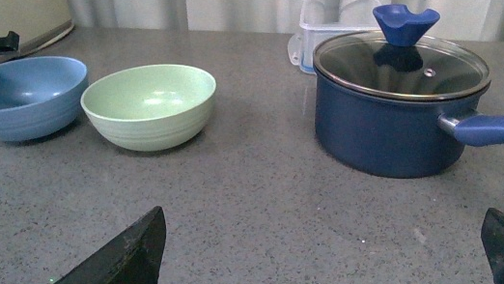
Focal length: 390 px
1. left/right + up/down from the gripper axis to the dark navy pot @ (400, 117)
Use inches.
3.5 right, then 3.3 down
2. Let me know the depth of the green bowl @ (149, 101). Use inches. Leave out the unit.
18.0
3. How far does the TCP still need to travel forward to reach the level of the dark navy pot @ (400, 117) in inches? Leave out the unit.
8.4
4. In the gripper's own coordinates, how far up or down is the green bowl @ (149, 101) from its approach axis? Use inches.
5.1 down
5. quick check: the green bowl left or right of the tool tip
left
